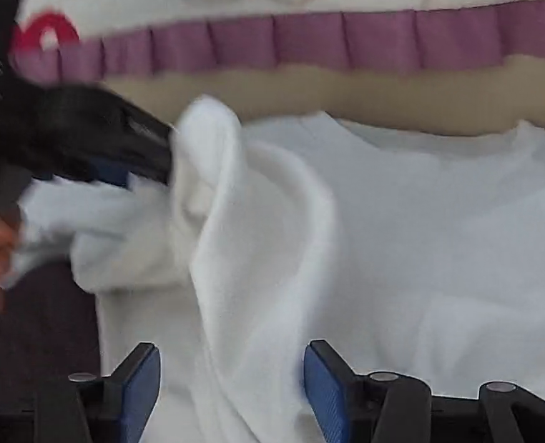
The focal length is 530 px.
Range to point 391,414 in centimeters? A rough figure will do. Return JSON. -> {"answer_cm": 8}
What is the true 3D distance from point 520,217 to point 83,166 in centimeters? A rough figure will do. Return JSON. -> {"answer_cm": 26}
Does point 280,21 sit beyond the 68 cm mark from the camera? Return JSON. -> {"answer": false}
